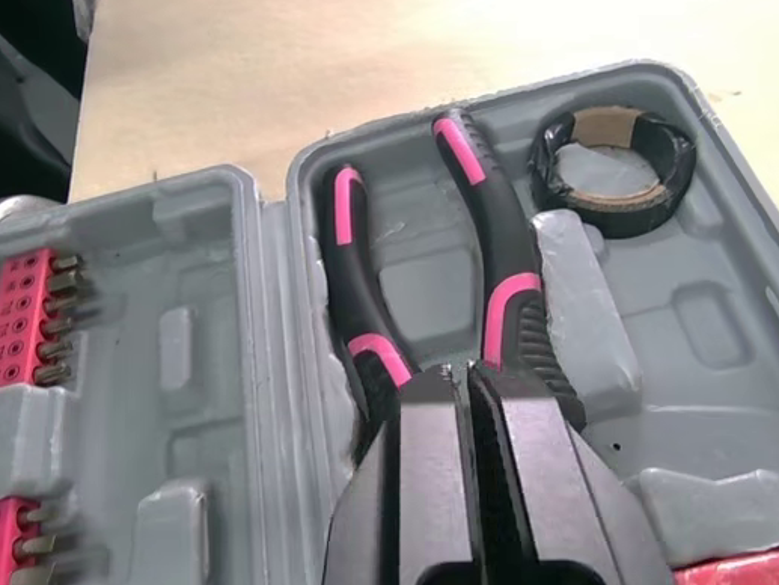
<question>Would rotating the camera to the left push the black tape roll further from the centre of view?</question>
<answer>yes</answer>
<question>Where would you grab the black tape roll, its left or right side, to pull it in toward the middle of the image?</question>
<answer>left</answer>
